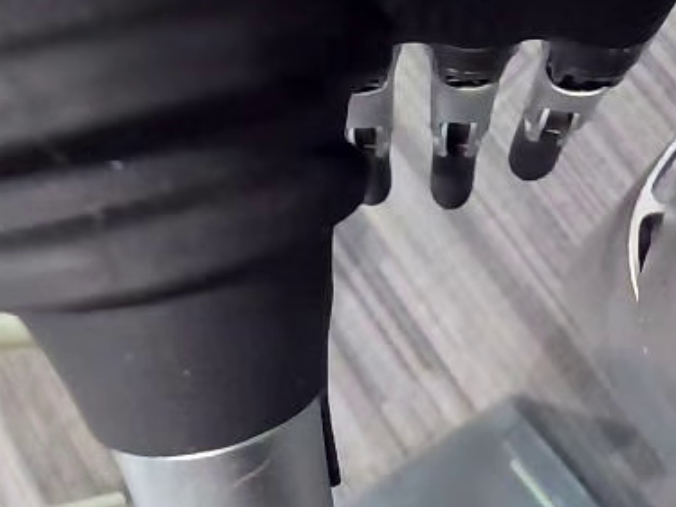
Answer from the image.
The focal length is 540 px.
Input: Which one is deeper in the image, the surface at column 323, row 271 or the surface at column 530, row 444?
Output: surface at column 530, row 444
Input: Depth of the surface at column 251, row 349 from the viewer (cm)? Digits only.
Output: 6.2
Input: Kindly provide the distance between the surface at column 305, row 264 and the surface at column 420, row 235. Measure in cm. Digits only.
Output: 58.4
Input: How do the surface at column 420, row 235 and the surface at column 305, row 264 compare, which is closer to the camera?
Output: surface at column 305, row 264
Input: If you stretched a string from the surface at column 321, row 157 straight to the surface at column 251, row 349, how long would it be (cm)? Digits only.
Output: 2.3
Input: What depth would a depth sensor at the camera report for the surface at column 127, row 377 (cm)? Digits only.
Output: 6.0
